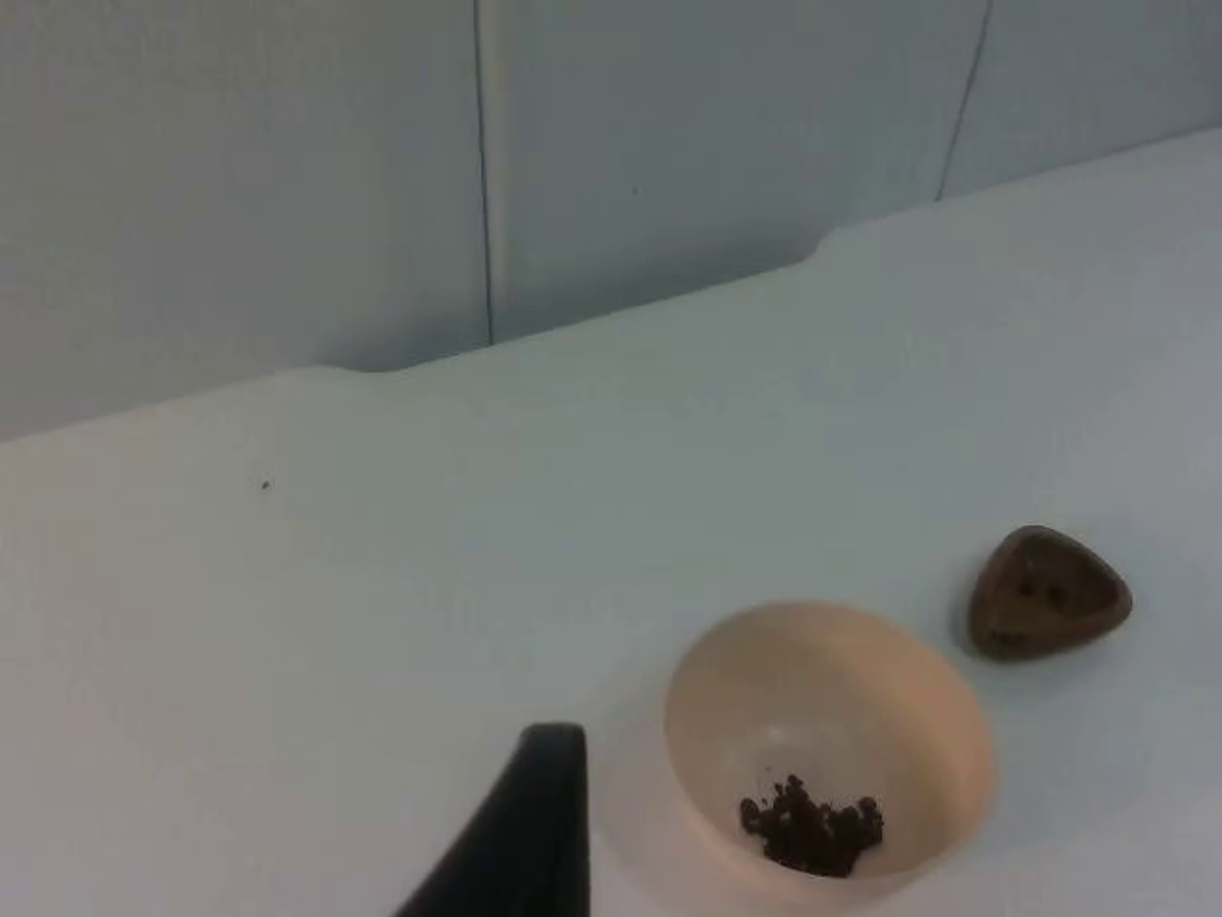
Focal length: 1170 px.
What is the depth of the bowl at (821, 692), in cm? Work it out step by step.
Actual size ≈ 14.0 cm
Edges: (692, 811), (959, 678)
Apparent size = √((959 - 692)² + (811 - 678)²) = 298 px
Depth = focal length × actual size / apparent size = 1170 × 14.0 / 298 = 55.0 cm
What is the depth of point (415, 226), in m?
0.74
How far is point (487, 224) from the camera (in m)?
0.77
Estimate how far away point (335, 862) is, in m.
0.53
